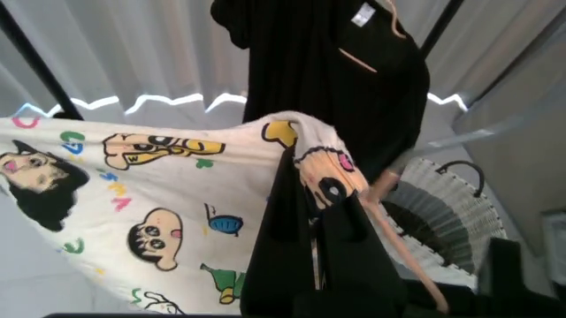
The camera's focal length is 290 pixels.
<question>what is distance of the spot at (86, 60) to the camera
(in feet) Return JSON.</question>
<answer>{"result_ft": 3.9}</answer>
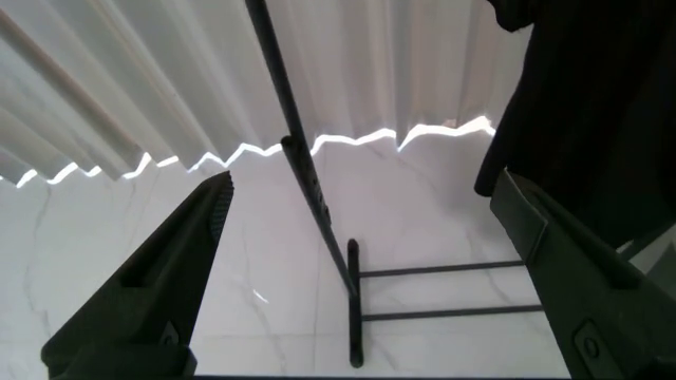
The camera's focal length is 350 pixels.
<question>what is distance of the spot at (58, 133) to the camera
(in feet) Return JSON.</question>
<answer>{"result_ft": 4.6}</answer>
